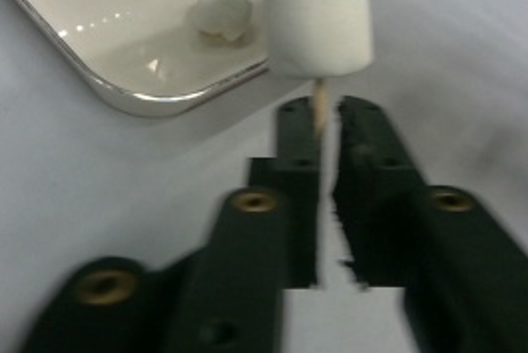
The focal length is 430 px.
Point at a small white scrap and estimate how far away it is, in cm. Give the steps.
Pixel: (222, 12)
Edge pixels: (197, 3), (249, 25)
Apparent span = √((249 − 197)² + (25 − 3)²) = 56 px
Real span ≈ 2.6 cm
Distance = focal length × real span / apparent span = 430 × 2.6 / 56 = 20.0 cm
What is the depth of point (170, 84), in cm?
17.8
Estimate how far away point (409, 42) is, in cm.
27.0
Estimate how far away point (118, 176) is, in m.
0.147
